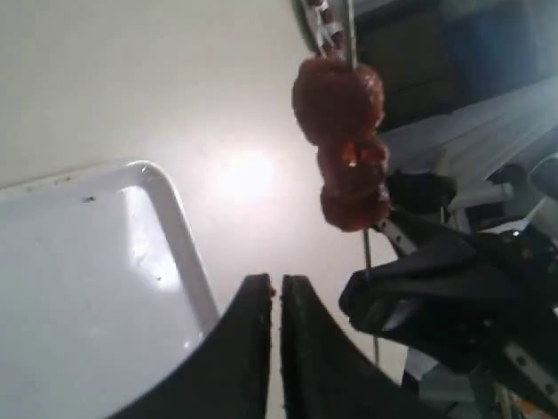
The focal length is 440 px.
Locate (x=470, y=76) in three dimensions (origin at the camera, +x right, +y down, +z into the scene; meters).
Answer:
(1.175, -0.814, 2.684)

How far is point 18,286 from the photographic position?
0.751 ft

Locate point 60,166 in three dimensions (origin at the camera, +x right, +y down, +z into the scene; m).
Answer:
(-0.133, -0.026, 0.267)

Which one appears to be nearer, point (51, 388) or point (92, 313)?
point (51, 388)

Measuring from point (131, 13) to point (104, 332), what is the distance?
9.83 inches

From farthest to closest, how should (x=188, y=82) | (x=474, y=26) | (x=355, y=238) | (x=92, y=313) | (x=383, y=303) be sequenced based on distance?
(x=474, y=26)
(x=355, y=238)
(x=188, y=82)
(x=92, y=313)
(x=383, y=303)

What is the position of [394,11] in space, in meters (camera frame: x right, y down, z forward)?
(0.548, -0.945, 2.065)

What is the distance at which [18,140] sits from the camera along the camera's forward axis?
0.25m

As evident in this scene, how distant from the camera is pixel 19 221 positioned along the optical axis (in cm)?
23.7

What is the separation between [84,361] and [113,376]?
23 mm

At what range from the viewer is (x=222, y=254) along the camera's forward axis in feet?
1.28

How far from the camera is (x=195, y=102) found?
1.329 ft

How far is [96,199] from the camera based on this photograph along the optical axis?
282 millimetres

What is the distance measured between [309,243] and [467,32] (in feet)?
8.62

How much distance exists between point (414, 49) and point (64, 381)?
3224 mm

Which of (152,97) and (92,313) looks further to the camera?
(152,97)

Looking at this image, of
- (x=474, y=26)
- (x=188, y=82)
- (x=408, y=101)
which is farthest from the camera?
(x=408, y=101)

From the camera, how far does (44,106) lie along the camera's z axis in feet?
0.87

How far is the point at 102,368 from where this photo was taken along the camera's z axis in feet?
0.86

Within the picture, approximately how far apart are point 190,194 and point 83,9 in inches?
6.21

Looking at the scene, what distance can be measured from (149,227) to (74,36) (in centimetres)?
14.1

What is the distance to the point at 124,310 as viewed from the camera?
0.932 ft

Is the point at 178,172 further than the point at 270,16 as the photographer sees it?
No
